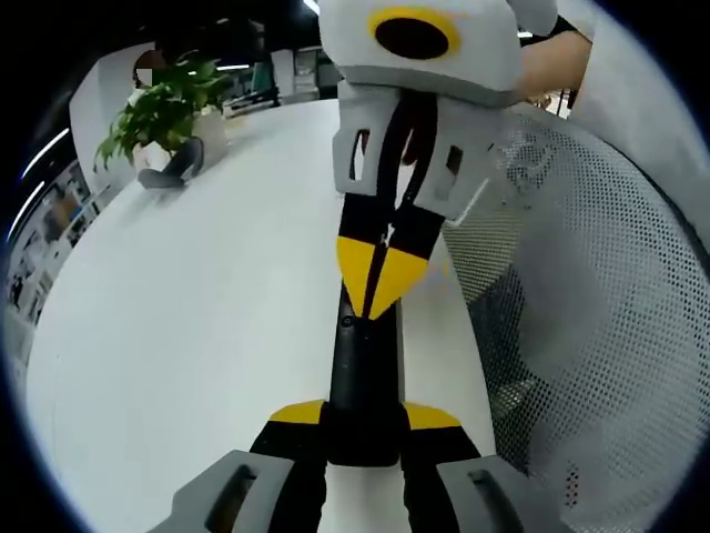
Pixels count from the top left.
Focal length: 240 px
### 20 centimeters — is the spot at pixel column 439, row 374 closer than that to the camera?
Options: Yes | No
Yes

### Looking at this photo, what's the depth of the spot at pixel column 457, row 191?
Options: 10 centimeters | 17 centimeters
10 centimeters

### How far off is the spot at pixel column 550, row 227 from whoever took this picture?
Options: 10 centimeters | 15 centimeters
15 centimeters

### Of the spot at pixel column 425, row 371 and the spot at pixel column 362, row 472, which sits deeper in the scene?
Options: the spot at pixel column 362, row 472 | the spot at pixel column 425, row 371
the spot at pixel column 425, row 371

